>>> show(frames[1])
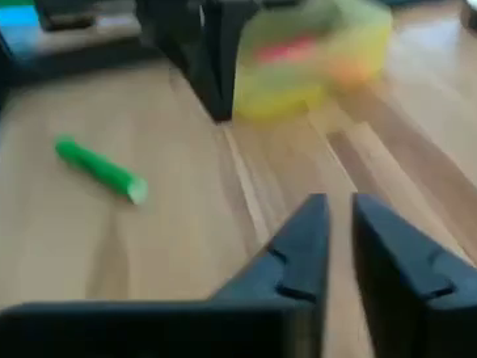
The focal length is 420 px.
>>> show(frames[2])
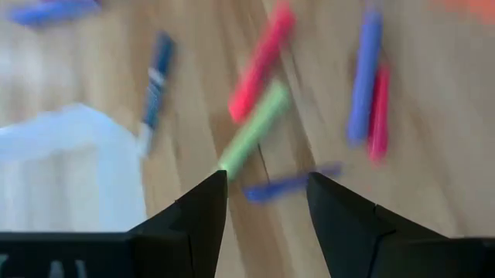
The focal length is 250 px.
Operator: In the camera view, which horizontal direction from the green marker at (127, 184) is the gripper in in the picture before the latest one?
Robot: Right
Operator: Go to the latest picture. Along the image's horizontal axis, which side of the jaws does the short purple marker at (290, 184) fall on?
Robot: Right
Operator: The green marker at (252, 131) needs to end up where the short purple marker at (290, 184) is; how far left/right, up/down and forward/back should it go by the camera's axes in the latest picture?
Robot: 35 mm to the right, 47 mm down and 3 mm back
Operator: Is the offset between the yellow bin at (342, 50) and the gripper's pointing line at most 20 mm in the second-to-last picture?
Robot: No
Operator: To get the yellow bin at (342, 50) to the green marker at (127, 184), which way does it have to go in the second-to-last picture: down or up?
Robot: Down
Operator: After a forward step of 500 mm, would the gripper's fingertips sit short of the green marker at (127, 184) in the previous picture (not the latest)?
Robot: No
